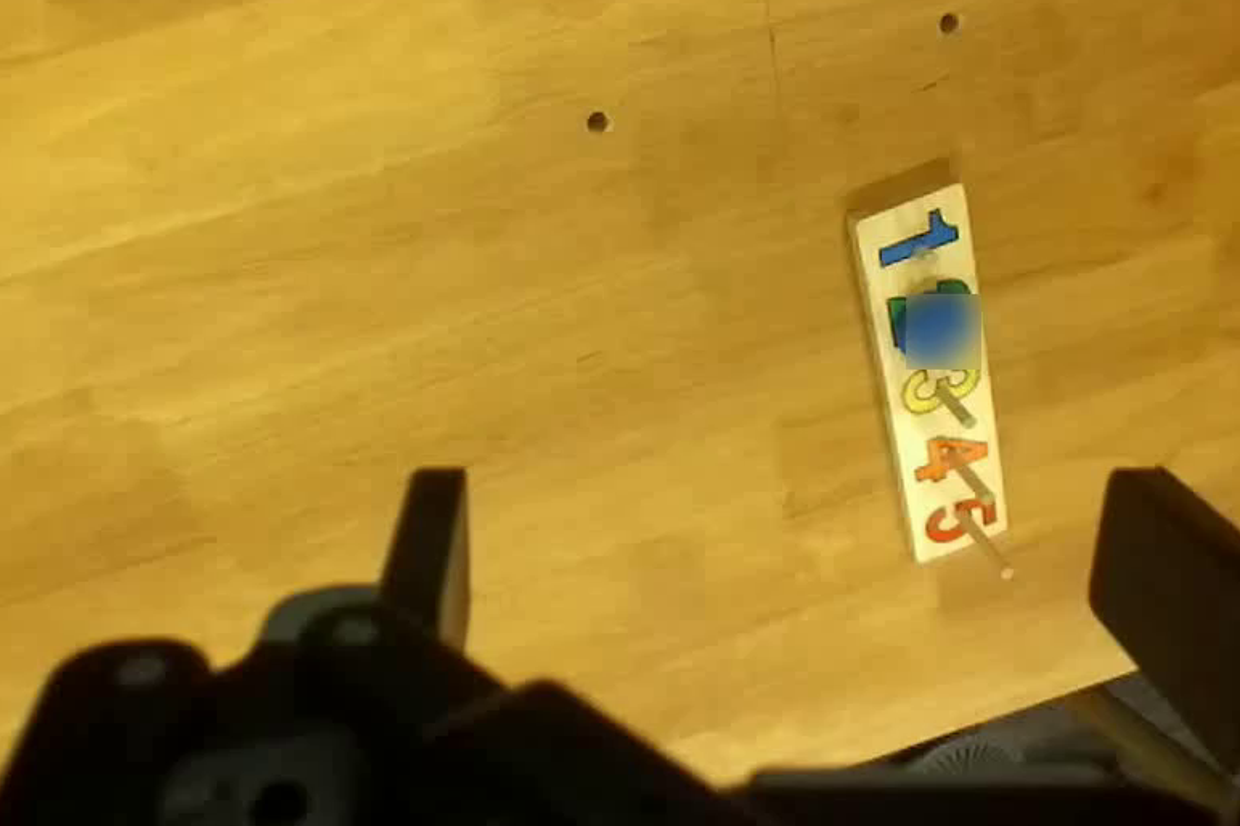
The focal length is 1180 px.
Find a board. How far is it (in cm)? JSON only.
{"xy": [916, 241], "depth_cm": 55.9}
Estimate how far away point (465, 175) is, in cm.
50.3
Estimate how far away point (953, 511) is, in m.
0.644
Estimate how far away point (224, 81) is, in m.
0.465
